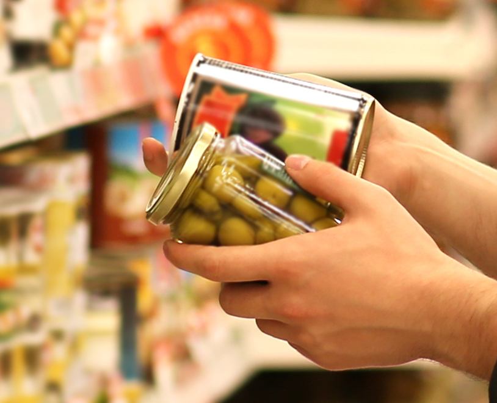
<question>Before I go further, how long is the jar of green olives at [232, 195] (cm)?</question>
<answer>9.9</answer>
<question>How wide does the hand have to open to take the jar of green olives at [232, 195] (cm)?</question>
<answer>5.7</answer>
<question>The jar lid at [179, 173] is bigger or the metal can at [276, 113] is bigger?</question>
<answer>metal can</answer>
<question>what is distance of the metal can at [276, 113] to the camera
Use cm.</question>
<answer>73.8</answer>
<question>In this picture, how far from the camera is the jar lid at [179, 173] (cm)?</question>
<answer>67.6</answer>
